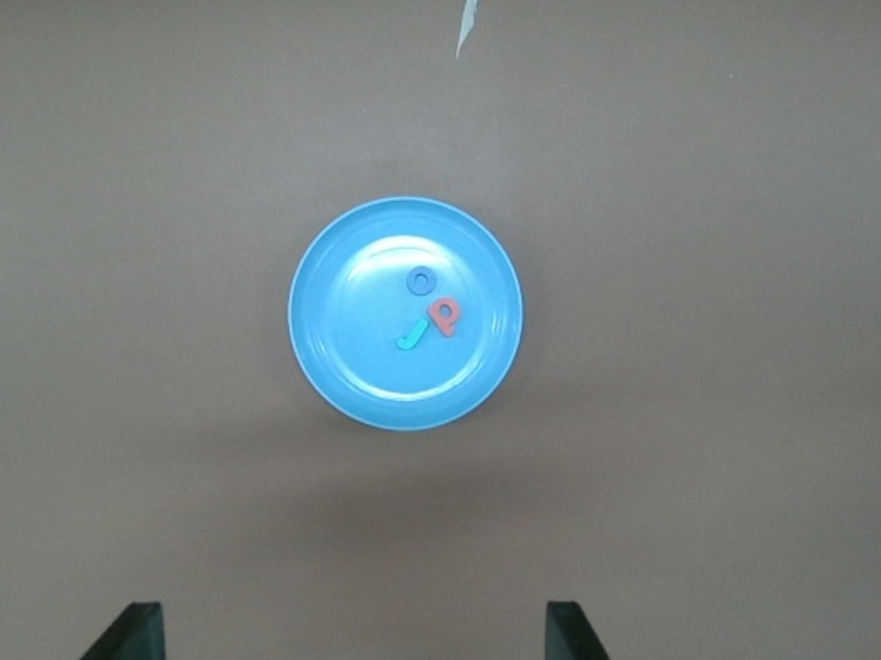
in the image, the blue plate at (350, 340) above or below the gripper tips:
Above
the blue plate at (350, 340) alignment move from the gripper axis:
Left by 3 cm and up by 5 cm
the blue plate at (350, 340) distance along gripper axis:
41 cm
